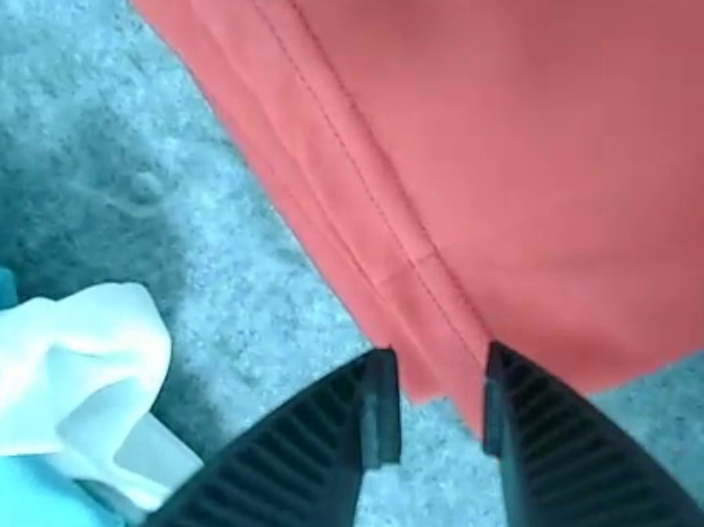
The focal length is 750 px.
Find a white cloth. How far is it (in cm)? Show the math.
Position in the image: (64, 379)
Opposite edges: (63, 473), (124, 285)
Span in pixels = sqrt((124 - 63)**2 + (473 - 285)**2) = 198 px
Actual span ~ 4.2 cm
Depth = focal length * actual span / span in pixels = 750 * 4.2 / 198 = 15.9 cm
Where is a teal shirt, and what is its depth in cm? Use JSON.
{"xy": [7, 516], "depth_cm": 15.0}
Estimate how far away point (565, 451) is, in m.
0.103
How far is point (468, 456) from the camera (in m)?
0.222
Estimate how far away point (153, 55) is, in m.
0.167
